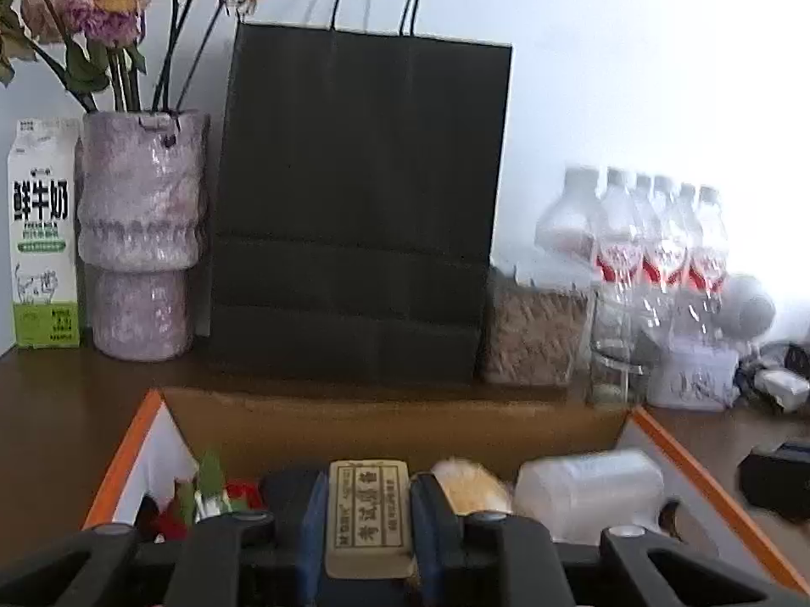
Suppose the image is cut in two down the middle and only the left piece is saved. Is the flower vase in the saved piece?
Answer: yes
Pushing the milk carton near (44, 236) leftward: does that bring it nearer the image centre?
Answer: no
